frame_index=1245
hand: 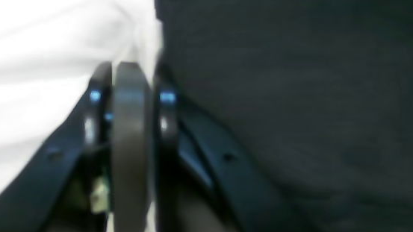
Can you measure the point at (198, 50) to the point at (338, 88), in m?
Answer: 0.066 metres.
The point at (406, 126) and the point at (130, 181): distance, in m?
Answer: 0.143 metres.
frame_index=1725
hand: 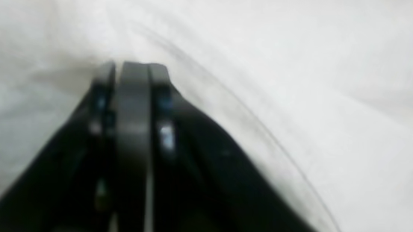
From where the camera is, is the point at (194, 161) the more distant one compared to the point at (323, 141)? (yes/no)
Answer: No.
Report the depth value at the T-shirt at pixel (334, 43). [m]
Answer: 0.144 metres.
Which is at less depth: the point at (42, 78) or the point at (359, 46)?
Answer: The point at (42, 78).
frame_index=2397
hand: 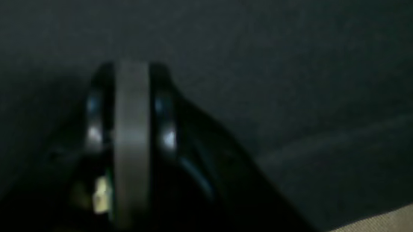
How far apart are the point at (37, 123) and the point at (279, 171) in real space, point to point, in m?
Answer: 0.128 metres.
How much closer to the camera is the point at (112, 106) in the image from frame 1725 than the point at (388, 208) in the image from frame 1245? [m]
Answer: 0.094 metres.
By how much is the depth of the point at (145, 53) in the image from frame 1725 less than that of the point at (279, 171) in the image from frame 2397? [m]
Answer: 0.097 metres.
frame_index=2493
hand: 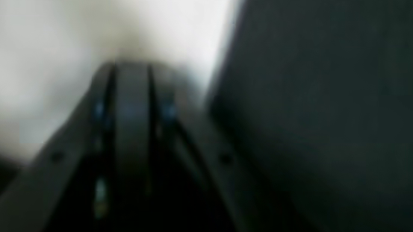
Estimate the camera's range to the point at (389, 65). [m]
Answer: 0.112 metres.
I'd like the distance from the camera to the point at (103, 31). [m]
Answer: 0.113 metres.
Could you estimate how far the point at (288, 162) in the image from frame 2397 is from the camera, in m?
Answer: 0.220 metres.
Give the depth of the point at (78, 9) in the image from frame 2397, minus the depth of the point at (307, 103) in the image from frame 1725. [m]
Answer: 0.053 metres.
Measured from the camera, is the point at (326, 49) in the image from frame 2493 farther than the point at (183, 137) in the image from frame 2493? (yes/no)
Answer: Yes.
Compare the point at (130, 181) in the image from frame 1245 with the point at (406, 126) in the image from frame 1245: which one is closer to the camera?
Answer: The point at (130, 181) in the image from frame 1245.
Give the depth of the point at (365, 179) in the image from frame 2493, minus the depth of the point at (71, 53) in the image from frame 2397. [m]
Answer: -0.078 metres.
